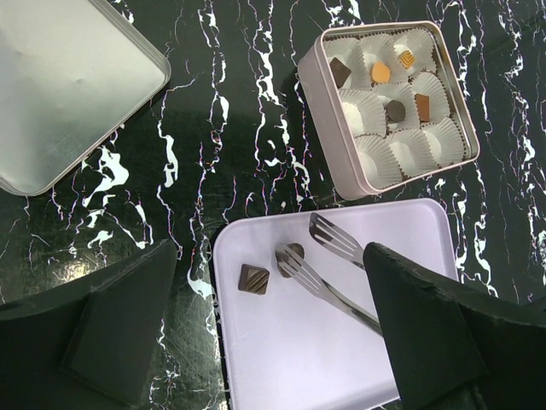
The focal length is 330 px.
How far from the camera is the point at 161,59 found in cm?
33.4

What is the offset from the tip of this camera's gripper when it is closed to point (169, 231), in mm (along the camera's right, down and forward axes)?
(-99, 3, 170)

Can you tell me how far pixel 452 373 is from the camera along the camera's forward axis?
0.256 ft

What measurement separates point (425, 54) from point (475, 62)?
5.92 inches

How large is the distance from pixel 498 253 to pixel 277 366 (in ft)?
1.189

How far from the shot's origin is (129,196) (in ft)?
1.019

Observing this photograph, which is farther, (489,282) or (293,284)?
(489,282)

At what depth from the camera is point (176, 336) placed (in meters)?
0.310

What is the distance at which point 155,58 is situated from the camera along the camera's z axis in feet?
1.099

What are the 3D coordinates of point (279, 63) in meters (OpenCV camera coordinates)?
(0.006, -0.169, 0.387)

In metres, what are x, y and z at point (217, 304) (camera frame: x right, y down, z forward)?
(-0.054, 0.091, 0.316)

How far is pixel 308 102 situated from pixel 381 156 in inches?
4.24

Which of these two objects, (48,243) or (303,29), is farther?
(303,29)

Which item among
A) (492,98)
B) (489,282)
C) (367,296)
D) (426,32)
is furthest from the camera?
(492,98)

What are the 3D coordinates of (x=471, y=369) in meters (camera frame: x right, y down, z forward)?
(0.042, 0.035, 0.071)

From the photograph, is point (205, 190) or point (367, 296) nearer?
point (205, 190)

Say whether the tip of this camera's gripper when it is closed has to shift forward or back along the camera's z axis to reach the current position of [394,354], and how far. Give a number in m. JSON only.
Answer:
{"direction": "back", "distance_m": 0.034}

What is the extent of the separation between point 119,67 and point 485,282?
0.524 metres

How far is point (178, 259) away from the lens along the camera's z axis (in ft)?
1.048

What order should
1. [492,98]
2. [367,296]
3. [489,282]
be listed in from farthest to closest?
[492,98] > [489,282] > [367,296]

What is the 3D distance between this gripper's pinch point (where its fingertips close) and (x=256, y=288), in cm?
19.2

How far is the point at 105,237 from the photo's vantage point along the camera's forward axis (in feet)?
0.982

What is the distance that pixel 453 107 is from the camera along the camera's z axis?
1.389 ft

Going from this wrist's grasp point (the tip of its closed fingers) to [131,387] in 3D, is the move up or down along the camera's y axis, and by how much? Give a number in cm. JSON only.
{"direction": "down", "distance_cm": 3.8}

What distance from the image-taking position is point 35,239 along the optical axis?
28.0 centimetres

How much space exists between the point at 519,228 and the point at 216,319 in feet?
1.541

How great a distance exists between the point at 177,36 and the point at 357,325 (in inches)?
14.61
